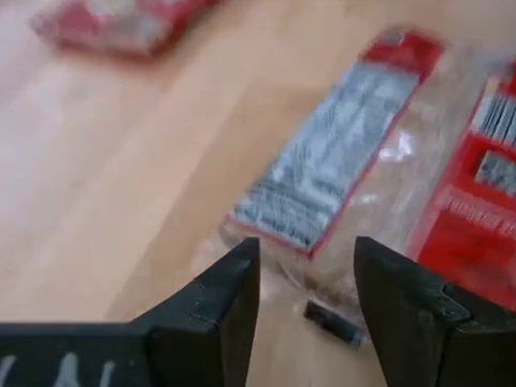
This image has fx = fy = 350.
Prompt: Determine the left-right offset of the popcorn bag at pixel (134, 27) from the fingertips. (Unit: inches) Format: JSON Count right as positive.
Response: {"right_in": -4.0}

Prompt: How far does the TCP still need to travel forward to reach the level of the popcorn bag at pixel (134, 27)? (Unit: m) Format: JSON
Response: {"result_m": 0.148}

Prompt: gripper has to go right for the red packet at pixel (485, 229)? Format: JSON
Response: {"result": true}

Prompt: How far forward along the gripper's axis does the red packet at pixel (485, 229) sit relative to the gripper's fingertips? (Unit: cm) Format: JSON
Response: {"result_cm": 1.5}

